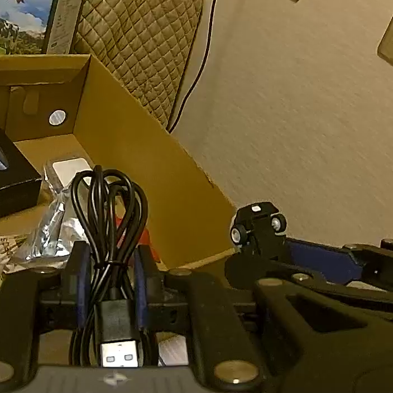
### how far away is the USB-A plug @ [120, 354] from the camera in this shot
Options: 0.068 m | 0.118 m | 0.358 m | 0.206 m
0.118 m

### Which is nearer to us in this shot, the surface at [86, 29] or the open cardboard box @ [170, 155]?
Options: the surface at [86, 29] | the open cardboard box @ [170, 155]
the open cardboard box @ [170, 155]

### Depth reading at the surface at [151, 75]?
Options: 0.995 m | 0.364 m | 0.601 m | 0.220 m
0.995 m

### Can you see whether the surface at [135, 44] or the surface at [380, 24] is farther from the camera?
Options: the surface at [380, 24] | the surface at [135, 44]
the surface at [135, 44]

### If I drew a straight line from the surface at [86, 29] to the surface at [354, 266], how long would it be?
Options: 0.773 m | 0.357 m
0.773 m

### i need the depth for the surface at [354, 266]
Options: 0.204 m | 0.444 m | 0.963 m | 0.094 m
0.204 m

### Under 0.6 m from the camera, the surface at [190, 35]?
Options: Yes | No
No

